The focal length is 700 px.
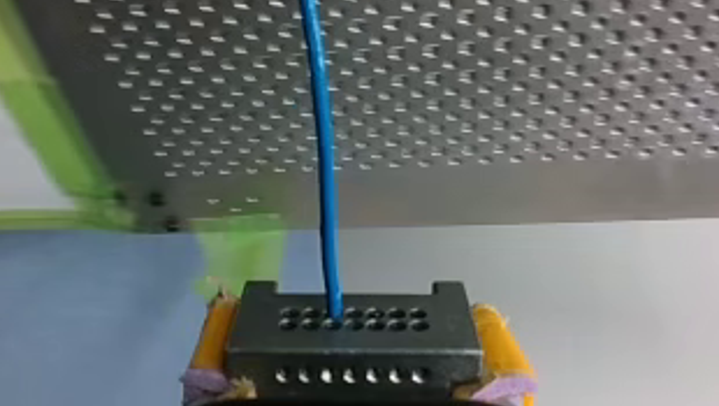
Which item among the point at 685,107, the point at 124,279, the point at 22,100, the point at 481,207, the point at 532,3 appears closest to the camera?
the point at 532,3

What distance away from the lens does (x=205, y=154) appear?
1.566 ft

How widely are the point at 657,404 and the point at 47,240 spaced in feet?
2.349

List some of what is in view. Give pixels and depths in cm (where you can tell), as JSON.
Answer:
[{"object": "tabletop", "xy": [548, 63], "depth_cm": 40.3}, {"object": "black connector", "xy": [351, 342]}]

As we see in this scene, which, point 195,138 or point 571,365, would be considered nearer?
point 195,138

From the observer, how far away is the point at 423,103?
1.411ft

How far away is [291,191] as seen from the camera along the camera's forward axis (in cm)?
50.0

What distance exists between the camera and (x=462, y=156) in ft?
1.519

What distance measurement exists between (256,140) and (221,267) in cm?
13.9

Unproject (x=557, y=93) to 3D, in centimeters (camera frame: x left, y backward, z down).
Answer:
(-11.7, -41.8, -6.4)

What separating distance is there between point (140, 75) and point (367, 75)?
0.140 m

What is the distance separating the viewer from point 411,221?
51.7cm

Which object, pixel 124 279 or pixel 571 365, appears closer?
pixel 124 279

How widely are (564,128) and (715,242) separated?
0.629 meters

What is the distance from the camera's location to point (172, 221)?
1.760 feet

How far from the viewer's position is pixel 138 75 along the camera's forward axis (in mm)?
430

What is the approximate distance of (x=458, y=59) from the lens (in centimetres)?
40.4

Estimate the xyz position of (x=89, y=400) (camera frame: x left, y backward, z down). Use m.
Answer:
(0.289, -0.738, 0.211)
